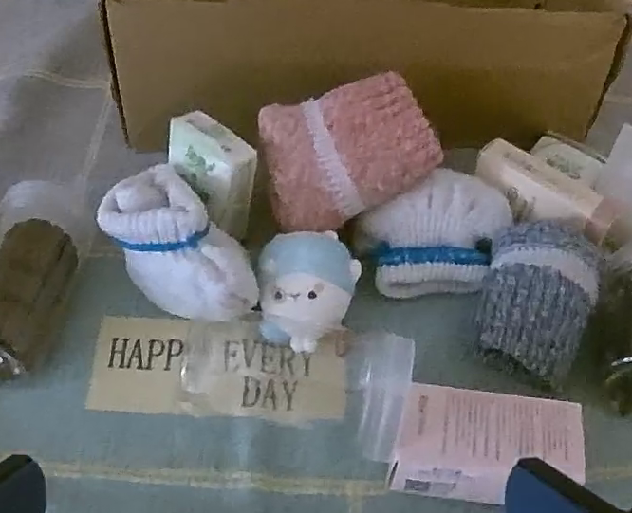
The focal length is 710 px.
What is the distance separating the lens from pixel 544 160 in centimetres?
39.8

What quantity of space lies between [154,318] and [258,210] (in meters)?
0.083

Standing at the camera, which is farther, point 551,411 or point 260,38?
point 260,38

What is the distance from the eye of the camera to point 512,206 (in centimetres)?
36.5

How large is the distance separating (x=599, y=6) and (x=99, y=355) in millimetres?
349

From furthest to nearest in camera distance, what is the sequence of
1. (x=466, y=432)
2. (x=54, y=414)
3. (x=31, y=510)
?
(x=54, y=414)
(x=466, y=432)
(x=31, y=510)

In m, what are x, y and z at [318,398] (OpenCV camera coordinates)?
(0.001, 0.064, 0.315)

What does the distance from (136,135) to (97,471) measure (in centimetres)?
20.5

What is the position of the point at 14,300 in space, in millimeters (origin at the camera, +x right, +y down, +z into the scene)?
(-138, 19, 303)

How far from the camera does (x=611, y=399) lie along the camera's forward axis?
305mm

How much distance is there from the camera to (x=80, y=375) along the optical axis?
316 millimetres

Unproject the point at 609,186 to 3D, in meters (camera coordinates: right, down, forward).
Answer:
(0.157, -0.039, 0.354)

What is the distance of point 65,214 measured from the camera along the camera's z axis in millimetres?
382

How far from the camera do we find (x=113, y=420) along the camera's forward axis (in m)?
0.302

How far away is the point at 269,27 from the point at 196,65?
4.7 cm

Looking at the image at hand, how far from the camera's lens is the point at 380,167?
329 millimetres

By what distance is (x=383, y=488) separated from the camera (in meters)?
0.287

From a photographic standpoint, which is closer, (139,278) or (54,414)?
(54,414)

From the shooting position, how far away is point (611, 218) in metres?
0.344

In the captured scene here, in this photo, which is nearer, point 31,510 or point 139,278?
point 31,510

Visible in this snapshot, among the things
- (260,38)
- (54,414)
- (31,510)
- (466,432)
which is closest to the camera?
(31,510)

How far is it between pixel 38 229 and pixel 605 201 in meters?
0.292

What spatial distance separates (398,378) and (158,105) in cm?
21.1
